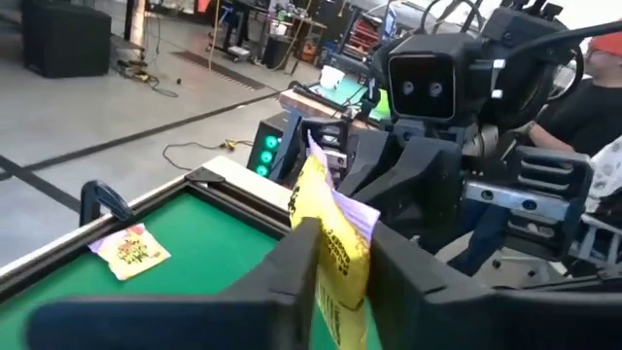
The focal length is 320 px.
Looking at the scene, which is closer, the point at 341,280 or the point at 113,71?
the point at 341,280

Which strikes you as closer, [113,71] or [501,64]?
[501,64]

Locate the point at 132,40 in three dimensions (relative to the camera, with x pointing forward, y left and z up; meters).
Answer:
(4.084, 2.362, 1.797)

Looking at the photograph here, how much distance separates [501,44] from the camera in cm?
22.7

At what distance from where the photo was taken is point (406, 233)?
0.180 m

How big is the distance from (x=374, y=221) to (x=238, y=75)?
5.306m

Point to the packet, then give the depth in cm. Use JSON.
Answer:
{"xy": [330, 233], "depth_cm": 9.7}

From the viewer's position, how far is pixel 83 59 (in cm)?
295.0

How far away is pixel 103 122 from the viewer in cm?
245.2

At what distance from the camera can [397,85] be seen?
20.9 cm

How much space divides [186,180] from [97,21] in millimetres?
3234

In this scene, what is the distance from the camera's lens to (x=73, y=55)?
112.41 inches

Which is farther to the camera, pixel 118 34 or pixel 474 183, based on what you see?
pixel 118 34

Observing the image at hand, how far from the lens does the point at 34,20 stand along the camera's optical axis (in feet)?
8.452

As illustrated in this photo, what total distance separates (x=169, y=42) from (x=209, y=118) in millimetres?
2702

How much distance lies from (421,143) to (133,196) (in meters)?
2.014

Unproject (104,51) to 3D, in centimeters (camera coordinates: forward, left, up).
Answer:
(309.7, 207.3, 125.8)

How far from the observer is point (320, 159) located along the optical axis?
0.120 metres
